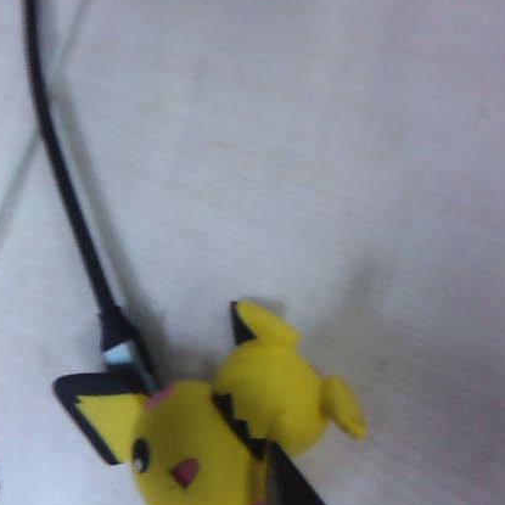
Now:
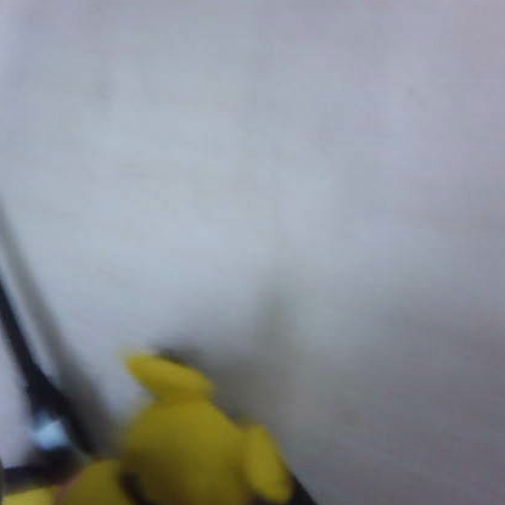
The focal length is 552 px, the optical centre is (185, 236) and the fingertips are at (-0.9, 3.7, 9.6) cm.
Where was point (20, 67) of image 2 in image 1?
[120, 41]
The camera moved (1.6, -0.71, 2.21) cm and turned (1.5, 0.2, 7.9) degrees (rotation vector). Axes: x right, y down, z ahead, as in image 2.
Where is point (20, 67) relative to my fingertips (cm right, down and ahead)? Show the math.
Same point in image 1: (120, 41)
Lens distortion: small
Without the rotation = (120, 41) rotated by (-1.5, -0.2, -7.9) degrees = (94, 68)
Shift in x = 94 - 20 = 74 px
Pixels from centre = 94 - 185 = -91 px
Depth = (focal length * move right - pixels from centre * move ahead) / shift = (552 * 1.6 - (-91) * 2.21) / 74 = (883.2 - (-201.11)) / 74 = 1084.31 / 74 = 14.7 cm
Right of the camera = (x - centre x) * depth / focal length = (20 - 185) * 14.7 / 552 = -4.4 cm
Down from the camera = (y - centre y) * depth / focal length = (67 - 236) * 14.7 / 552 = -4.5 cm
From the fingertips = (right, down, depth) - fingertips = (-4.4, -4.5, 14.7) - (-0.9, 3.7, 9.6) = (-3.5, -8.2, 5.1) cm
Between the fingers? no
